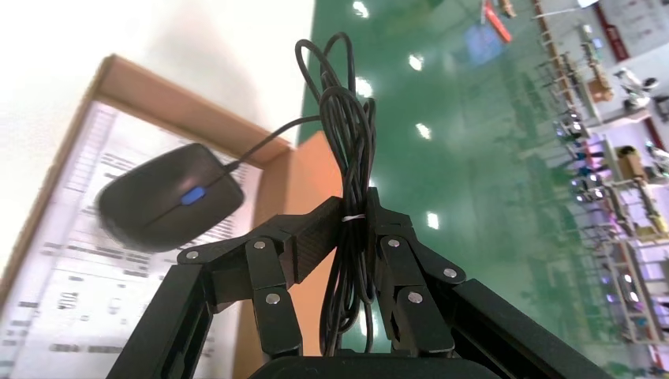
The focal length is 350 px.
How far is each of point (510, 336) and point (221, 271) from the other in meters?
0.083

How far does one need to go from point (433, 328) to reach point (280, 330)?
3.6 centimetres

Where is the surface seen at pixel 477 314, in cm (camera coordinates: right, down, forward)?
(3.7, 3.2, 9.0)

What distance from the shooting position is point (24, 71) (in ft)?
0.848

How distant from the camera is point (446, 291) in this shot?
0.324 ft

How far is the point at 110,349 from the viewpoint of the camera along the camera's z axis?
247 millimetres

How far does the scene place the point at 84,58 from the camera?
0.289 meters

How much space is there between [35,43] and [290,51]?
271 mm

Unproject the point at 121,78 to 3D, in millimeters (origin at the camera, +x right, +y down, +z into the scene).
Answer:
(-175, -93, 277)

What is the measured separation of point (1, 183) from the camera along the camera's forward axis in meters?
0.229

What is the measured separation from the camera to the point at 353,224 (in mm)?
150

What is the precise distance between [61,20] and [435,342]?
375 mm

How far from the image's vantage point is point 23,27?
10.52 inches

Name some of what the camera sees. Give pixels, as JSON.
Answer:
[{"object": "sheet", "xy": [55, 293]}]

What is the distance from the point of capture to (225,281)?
111 mm
